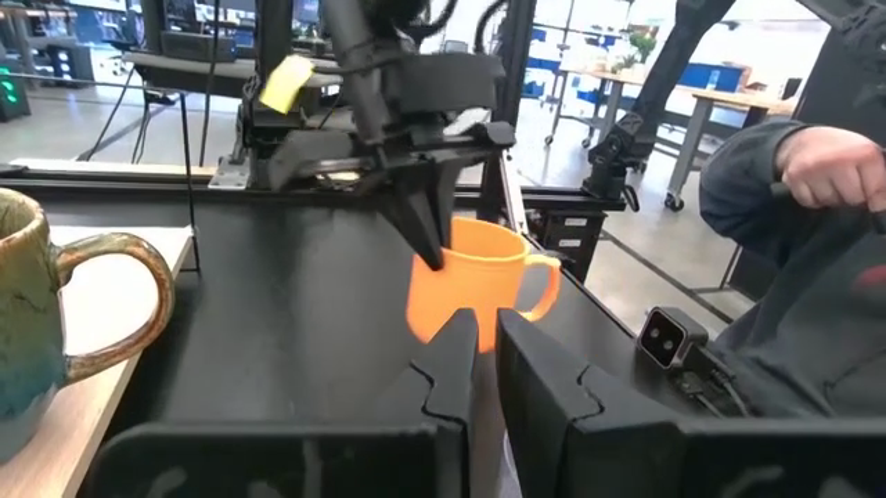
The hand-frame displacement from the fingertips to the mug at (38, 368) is 0.187 m to the left, 0.057 m down and 0.066 m forward.
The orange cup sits 0.206 m from the gripper's fingertips.
